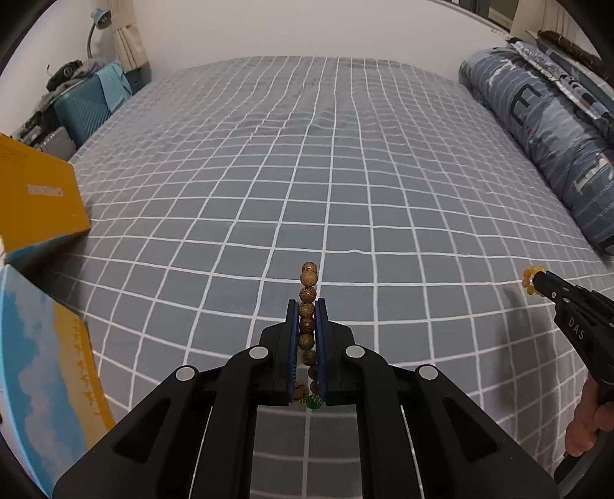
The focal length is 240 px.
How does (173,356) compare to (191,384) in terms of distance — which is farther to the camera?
(173,356)

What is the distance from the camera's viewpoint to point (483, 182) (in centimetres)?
32.7

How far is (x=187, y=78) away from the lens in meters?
0.648

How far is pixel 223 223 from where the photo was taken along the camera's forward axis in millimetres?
250

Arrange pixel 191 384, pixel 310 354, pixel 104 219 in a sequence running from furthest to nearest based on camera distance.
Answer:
pixel 104 219 > pixel 310 354 > pixel 191 384

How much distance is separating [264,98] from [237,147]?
0.285m

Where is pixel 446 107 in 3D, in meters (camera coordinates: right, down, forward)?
(0.442, -0.451, 0.533)

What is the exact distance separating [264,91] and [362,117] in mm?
313

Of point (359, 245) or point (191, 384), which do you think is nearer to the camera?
point (191, 384)

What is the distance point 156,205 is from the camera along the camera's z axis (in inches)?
10.75

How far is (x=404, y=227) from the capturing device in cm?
24.9

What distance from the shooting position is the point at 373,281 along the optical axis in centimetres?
20.6

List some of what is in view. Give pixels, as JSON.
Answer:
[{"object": "yellow box", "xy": [35, 200]}, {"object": "brown wooden bead bracelet", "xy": [308, 294]}, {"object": "teal case", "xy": [83, 111]}]

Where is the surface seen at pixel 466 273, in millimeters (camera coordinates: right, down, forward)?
(173, 22, 208)

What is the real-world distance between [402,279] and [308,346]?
141mm

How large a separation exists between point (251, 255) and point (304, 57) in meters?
0.896

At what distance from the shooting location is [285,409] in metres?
0.139

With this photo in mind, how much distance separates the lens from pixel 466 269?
8.33 inches
